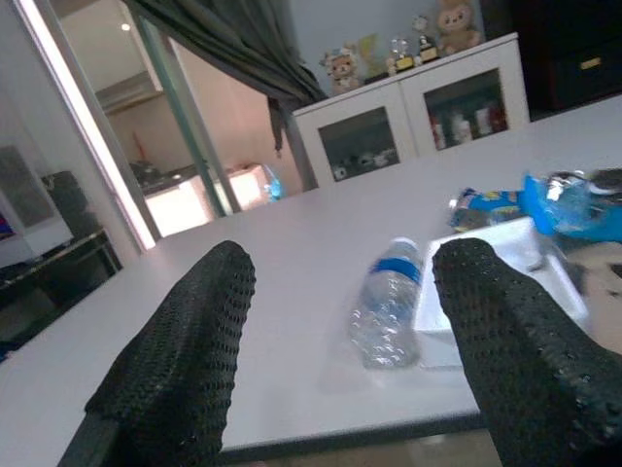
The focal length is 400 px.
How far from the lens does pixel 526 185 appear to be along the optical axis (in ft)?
0.988

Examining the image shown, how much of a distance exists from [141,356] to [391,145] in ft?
4.119

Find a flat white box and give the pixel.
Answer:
(506, 256)

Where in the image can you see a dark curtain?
(233, 48)

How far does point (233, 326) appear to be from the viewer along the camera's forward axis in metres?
0.084

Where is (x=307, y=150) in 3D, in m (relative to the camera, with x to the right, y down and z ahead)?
(-0.022, -0.272, 1.275)

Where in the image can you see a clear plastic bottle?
[388, 304]

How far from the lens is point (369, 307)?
11.35 inches

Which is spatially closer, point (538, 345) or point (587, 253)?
point (538, 345)

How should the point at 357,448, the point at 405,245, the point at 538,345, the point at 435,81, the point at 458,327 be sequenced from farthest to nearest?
the point at 435,81
the point at 405,245
the point at 357,448
the point at 458,327
the point at 538,345

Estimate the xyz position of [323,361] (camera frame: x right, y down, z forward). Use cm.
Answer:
(0.7, 9.5, 29.7)

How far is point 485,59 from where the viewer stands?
3.679 feet

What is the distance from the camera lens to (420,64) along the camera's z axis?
4.462ft

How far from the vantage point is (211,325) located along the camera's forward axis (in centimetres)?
7.1

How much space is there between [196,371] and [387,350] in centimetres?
21.9

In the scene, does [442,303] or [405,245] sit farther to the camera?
[405,245]

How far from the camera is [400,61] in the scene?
1366 millimetres

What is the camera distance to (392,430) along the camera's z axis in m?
0.224

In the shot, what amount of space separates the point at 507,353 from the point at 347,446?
195 millimetres

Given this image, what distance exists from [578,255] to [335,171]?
3.516 ft
